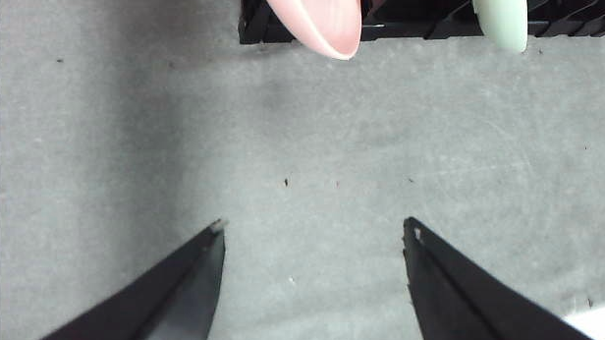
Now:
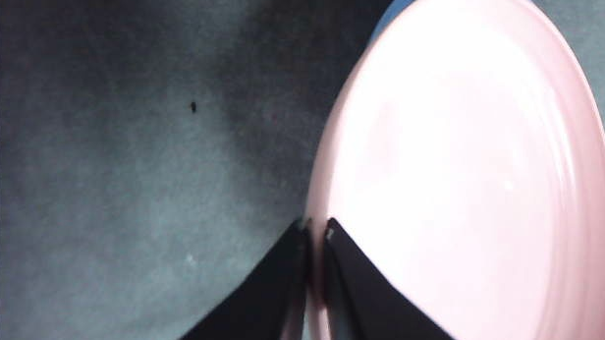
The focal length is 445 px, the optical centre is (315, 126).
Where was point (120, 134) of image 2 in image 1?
[245, 202]
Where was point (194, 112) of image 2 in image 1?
[287, 185]
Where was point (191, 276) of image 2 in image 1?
[292, 292]
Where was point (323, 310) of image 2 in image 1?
moved
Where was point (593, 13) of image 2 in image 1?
[604, 72]
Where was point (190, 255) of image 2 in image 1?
[290, 277]
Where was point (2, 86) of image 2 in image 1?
[184, 180]
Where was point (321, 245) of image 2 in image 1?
on the gripper
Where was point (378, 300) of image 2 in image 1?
on the gripper
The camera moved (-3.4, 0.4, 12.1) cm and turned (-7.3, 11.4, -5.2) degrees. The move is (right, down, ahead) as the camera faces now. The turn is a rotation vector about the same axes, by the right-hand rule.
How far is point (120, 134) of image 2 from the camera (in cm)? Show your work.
Match in image 1: (245, 202)
Lens distortion: small
With the camera's turn undone = (245, 202) rotated by (7.3, -11.4, 5.2) degrees = (147, 136)
Parallax in x = 147 - 120 = 27 px
Pixels from centre = 147 - 315 = -168 px
Depth = (focal length * move right - pixels from centre * move ahead) / parallax = (445 * (-3.4) - (-168) * 12.1) / 27 = (-1513 - (-2032.8)) / 27 = 519.8 / 27 = 19.3 cm
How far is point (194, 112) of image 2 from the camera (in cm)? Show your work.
Match in image 1: (287, 185)
Lens distortion: small
With the camera's turn undone = (287, 185) rotated by (7.3, -11.4, 5.2) degrees = (194, 122)
Parallax in y = 122 - 112 = 10 px
Pixels from centre = 122 - 126 = -4 px
Depth = (focal length * move down - pixels from centre * move ahead) / parallax = (445 * 0.4 - (-4) * 12.1) / 10 = (178 - (-48.4)) / 10 = 226.4 / 10 = 22.6 cm
